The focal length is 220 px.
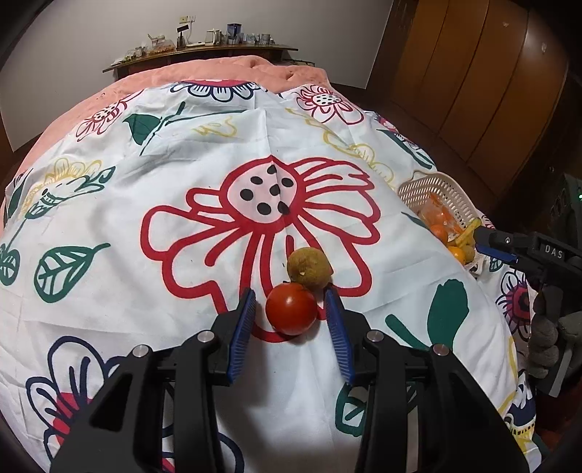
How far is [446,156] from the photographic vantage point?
1.47 meters

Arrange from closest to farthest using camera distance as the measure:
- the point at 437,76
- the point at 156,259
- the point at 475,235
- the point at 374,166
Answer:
1. the point at 156,259
2. the point at 475,235
3. the point at 374,166
4. the point at 437,76

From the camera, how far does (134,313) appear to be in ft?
0.31

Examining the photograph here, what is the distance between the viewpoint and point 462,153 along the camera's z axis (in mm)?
1297

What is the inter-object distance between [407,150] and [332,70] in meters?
3.00

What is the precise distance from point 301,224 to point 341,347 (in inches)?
4.15

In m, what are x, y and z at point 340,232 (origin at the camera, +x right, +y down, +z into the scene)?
(0.039, -0.005, 0.167)

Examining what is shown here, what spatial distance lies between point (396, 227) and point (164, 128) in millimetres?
314

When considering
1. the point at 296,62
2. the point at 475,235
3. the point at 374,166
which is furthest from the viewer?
the point at 296,62

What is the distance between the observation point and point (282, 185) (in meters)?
0.20

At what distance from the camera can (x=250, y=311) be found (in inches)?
4.26

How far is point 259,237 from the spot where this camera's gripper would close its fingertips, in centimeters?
5.0

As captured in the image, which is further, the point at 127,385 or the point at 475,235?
the point at 475,235

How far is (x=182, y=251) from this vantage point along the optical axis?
0.441 ft

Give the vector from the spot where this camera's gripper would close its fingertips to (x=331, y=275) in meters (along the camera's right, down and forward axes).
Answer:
(0.029, -0.010, 0.016)

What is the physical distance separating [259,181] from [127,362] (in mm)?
170

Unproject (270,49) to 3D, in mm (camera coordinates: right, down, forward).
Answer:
(-195, -1990, 1721)

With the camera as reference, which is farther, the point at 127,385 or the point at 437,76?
the point at 437,76

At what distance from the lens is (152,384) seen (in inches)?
2.13

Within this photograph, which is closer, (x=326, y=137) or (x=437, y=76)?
(x=326, y=137)

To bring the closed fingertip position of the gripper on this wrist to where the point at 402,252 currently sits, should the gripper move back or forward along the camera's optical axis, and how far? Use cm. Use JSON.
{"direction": "forward", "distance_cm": 2.2}

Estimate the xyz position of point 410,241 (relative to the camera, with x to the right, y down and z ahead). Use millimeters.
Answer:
(97, 2, 159)

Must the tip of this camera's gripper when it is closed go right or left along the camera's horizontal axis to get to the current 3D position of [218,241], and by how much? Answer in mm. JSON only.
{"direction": "left", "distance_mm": 48}

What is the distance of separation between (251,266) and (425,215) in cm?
28.9

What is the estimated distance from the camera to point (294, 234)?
166 millimetres

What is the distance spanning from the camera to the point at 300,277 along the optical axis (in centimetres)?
12.9

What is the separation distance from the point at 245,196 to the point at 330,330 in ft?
0.40
